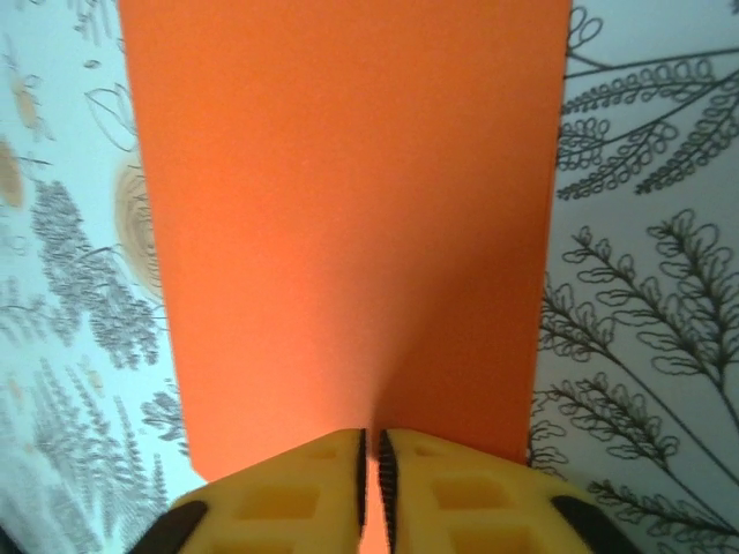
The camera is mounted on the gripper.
How far is point column 522, row 464 located from point column 239, row 144? Answer in centimeters. Leave out the unit.
Answer:
8.2
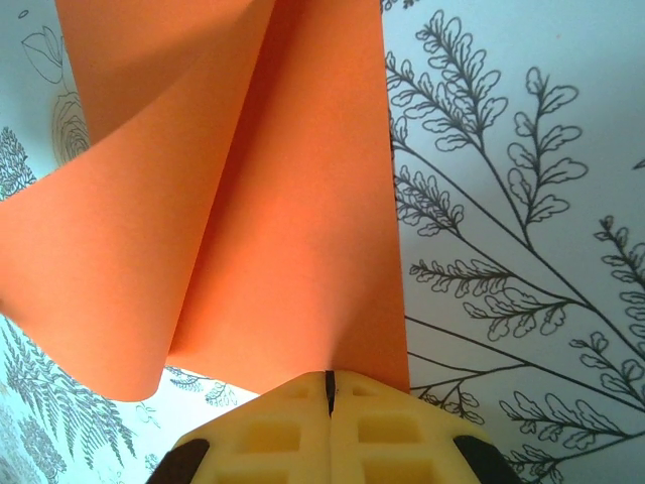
How far is point column 72, row 197 located from point column 21, row 170? Answer in centimeters. Leave out the unit.
Answer:
11.8
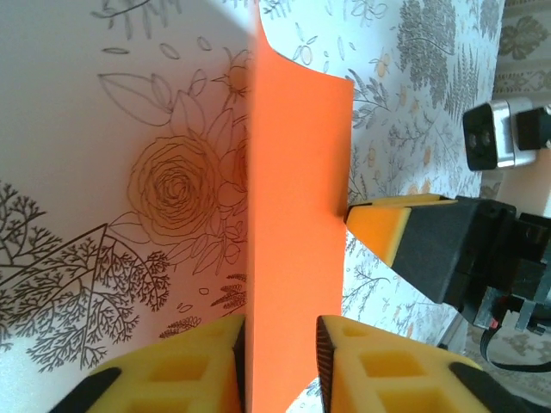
How far is point column 298, row 127 located from point column 139, row 58? Answer in centimeters. Leave out the unit.
Answer:
8.3
